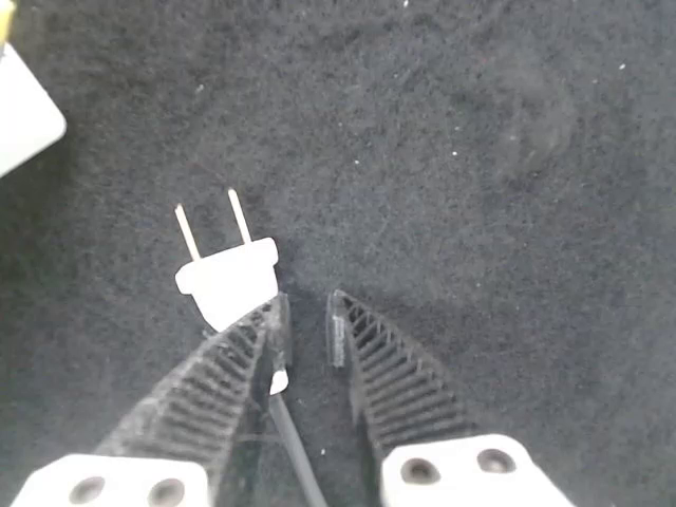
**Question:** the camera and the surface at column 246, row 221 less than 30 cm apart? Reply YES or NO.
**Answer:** YES

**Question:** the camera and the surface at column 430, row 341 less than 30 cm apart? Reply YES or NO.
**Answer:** YES

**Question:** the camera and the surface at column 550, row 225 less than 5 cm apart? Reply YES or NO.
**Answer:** NO

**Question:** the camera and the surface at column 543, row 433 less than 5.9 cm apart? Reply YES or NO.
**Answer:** NO

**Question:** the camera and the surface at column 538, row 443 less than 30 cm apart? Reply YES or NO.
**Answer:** YES

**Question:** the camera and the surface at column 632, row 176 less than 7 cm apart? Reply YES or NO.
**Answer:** NO

